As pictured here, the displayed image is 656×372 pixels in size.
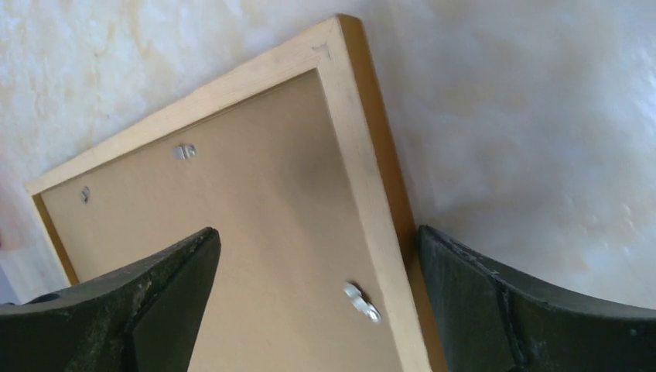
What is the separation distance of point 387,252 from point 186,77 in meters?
0.161

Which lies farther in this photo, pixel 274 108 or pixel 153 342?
pixel 274 108

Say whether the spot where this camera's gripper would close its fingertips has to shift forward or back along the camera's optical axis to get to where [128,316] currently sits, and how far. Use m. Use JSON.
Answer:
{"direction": "back", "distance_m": 0.069}

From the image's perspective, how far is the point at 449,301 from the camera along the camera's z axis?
115 millimetres

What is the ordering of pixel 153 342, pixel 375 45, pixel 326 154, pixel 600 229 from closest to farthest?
pixel 153 342
pixel 600 229
pixel 375 45
pixel 326 154

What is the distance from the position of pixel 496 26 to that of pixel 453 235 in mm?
82

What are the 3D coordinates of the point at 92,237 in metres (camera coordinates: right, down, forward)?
(-0.253, 0.053, 0.355)

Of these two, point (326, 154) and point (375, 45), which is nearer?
point (375, 45)

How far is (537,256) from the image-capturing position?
0.128m

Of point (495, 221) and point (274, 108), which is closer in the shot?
point (495, 221)

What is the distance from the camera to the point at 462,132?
13.0 centimetres

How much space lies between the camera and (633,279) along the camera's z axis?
11.3 cm

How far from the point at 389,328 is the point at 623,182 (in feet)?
0.378

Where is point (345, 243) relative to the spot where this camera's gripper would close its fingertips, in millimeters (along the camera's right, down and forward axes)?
(13, 7, 20)

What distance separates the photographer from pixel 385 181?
0.139 m

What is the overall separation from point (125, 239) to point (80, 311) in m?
0.284

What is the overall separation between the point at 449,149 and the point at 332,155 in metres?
0.053

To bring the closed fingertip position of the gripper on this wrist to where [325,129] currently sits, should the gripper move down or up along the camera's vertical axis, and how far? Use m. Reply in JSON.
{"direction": "up", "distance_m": 0.048}

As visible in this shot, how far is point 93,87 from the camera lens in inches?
10.59

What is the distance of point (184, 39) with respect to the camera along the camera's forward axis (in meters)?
0.198

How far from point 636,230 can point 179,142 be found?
0.767 ft

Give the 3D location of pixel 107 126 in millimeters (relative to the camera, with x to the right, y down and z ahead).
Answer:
(-182, -51, 274)

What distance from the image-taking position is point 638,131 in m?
0.102

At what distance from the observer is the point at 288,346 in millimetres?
220

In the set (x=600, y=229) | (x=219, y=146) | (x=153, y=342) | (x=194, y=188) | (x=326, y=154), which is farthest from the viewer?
(x=194, y=188)

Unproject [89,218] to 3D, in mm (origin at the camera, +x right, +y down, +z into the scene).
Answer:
(-248, 31, 343)

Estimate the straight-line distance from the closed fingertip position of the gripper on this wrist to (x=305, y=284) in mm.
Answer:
57
